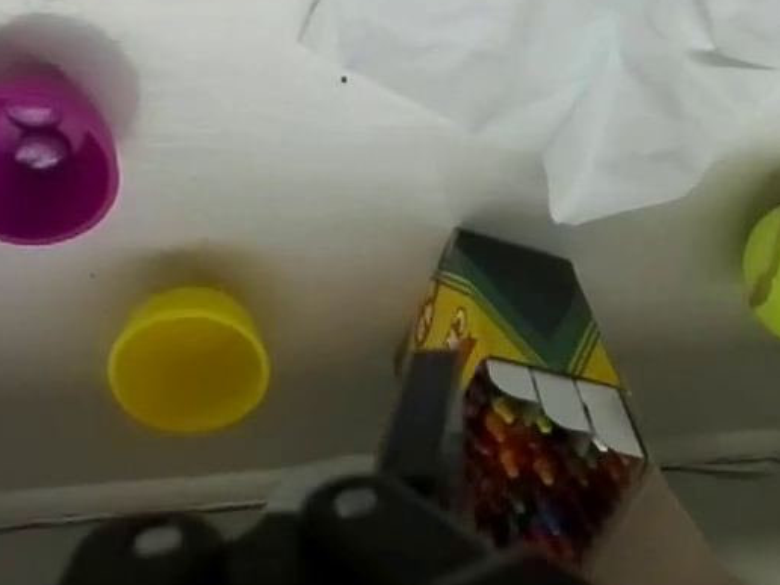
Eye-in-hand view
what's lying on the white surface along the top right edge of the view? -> a crumpled white sheet
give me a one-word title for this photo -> crayons
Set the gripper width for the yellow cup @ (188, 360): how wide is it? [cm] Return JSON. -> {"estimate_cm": 5.7}
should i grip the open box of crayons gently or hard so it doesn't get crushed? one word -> gently
